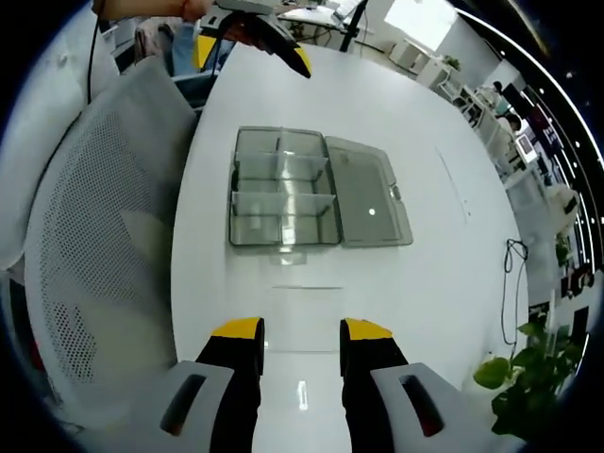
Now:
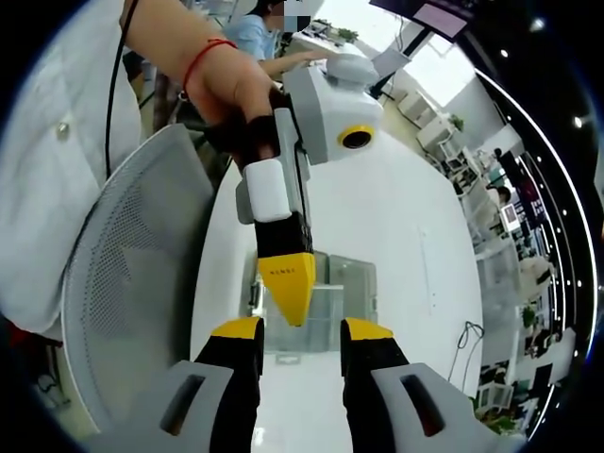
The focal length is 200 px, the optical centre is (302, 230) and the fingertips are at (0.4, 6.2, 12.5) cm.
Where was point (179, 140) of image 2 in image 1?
[156, 67]
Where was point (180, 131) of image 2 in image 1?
[157, 62]
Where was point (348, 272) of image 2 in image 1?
[356, 161]
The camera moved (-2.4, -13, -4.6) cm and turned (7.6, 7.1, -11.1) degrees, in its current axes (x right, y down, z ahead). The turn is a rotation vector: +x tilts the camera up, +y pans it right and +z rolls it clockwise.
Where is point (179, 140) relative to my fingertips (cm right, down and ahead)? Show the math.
In image 1: (156, 67)
Lens distortion: too large to triangulate
Depth ~ 19.9 cm
Right of the camera ~ -15.6 cm
Down from the camera ~ -11.5 cm
Offset = (right, down, depth) - fingertips = (-15.6, -11.5, 19.9) - (0.4, 6.2, 12.5) = (-16.0, -17.7, 7.4) cm
Between the fingers? no
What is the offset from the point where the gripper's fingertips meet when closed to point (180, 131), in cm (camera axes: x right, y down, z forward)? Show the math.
In image 1: (157, 62)
Lens distortion: too large to triangulate
Depth ~ 19.5 cm
Right of the camera ~ -15.4 cm
Down from the camera ~ -12.5 cm
Offset = (right, down, depth) - fingertips = (-15.4, -12.5, 19.5) - (0.4, 6.2, 12.5) = (-15.8, -18.7, 7.0) cm
Between the fingers? no
